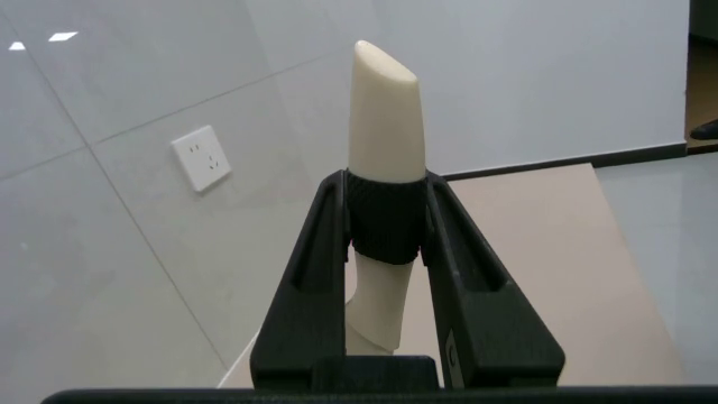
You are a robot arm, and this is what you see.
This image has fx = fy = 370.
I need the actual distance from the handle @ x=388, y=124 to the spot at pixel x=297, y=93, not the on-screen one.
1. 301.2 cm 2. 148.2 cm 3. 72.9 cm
3
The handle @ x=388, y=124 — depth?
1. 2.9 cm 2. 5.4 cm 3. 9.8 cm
3
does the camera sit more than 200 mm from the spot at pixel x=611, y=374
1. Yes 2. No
1
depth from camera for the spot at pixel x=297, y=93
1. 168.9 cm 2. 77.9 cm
2
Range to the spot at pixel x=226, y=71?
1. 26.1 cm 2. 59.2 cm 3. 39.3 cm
2
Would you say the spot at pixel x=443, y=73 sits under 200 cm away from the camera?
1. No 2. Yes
2
